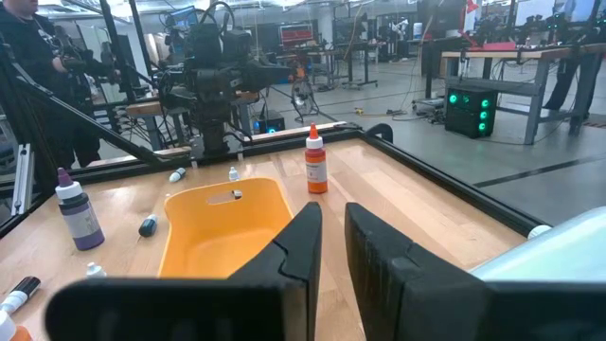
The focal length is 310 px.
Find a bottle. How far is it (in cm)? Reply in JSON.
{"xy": [79, 216], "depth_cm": 41.9}
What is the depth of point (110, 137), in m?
0.66
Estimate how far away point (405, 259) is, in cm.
6.8
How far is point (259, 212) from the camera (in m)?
0.43
